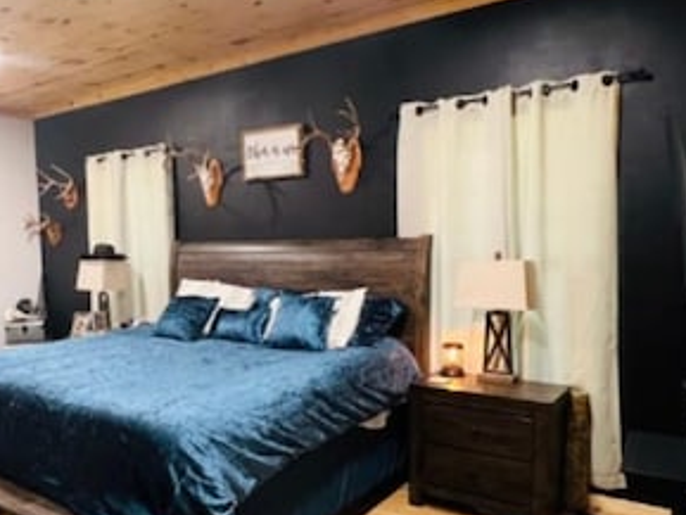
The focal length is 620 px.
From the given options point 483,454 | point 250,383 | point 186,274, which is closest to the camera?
point 250,383

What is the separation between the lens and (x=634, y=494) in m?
3.18

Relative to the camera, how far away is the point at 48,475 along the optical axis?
2035 mm

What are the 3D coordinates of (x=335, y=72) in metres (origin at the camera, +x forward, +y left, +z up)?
(3.84, 0.10, 1.06)

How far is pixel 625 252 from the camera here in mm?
3206

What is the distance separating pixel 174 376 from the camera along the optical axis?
2.61 metres

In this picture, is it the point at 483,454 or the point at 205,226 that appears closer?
the point at 483,454

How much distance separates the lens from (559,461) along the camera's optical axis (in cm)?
300

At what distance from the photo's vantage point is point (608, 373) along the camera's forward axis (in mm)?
3145

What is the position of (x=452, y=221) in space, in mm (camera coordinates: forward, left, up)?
(3482, -512, 163)

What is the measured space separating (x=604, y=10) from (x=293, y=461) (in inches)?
95.2

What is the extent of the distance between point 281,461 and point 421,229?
1.72 metres

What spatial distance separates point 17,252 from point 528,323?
4.12m

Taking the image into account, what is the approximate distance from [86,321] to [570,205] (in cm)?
336

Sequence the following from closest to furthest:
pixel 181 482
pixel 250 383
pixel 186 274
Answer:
1. pixel 181 482
2. pixel 250 383
3. pixel 186 274

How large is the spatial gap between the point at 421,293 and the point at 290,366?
100cm

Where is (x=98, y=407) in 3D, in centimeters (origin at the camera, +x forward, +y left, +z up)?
(206, 88, -54)

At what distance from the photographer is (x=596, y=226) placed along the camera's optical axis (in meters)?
3.15

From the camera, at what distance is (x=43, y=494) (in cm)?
204

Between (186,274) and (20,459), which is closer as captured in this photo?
(20,459)

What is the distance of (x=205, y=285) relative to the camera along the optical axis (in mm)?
3988

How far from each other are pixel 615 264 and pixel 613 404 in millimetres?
636

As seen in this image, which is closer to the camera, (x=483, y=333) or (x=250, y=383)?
(x=250, y=383)
